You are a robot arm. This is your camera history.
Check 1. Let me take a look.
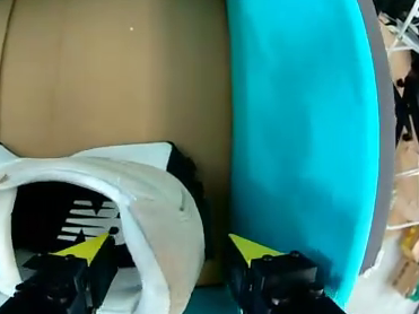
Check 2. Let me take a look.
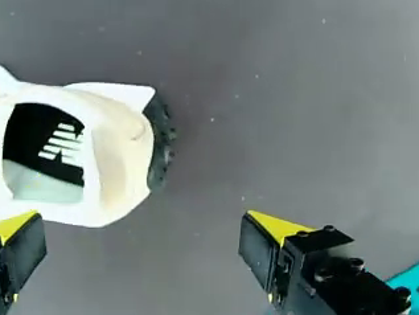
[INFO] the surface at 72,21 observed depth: 20 cm.
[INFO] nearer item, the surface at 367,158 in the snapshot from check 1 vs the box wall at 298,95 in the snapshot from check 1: The surface at 367,158 in the snapshot from check 1.
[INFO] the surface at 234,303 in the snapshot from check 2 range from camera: 28 cm.
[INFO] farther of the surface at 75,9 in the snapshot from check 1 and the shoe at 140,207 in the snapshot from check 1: The surface at 75,9 in the snapshot from check 1.
